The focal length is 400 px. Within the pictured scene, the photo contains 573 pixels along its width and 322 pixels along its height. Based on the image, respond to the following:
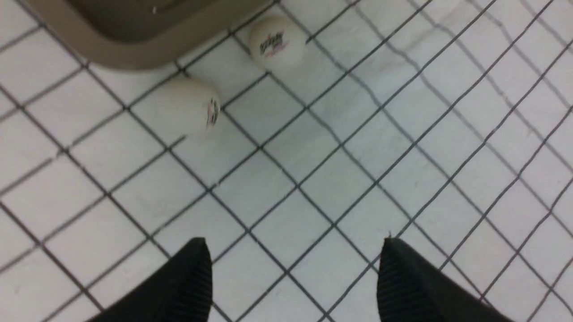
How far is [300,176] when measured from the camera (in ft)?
1.005

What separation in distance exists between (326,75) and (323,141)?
0.182 ft

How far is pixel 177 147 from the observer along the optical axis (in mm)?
295

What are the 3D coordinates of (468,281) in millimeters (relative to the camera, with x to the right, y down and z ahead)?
(143, 92, 323)

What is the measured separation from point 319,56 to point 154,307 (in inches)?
11.20

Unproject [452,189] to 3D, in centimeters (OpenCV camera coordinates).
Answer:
(13.4, 1.9, 33.1)

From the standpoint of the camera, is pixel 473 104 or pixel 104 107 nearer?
pixel 104 107

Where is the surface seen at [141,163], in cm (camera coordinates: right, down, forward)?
(-10.4, -0.2, 28.7)

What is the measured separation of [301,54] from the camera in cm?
32.4

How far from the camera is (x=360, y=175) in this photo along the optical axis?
31.7cm

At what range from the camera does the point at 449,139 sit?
0.341 m

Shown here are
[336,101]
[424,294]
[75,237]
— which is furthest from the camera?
[336,101]

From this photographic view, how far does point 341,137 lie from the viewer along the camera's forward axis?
32.0 centimetres

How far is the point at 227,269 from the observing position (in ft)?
0.927

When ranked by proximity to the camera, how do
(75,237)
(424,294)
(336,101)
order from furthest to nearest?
(336,101) → (75,237) → (424,294)

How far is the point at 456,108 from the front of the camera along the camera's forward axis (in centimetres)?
35.0

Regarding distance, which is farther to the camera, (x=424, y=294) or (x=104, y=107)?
(x=104, y=107)

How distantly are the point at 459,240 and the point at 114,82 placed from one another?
0.953ft

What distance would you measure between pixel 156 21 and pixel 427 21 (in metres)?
0.238

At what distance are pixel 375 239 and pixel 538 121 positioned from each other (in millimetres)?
200

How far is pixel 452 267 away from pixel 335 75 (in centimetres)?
17.9

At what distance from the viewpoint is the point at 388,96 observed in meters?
0.336
